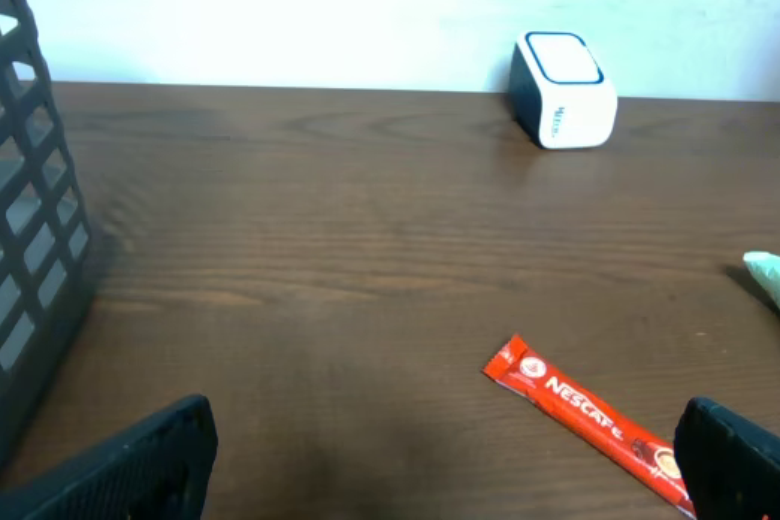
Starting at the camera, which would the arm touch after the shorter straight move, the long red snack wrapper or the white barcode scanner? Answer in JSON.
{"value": "the long red snack wrapper"}
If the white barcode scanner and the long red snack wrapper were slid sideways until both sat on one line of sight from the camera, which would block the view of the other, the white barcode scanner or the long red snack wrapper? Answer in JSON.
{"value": "the long red snack wrapper"}
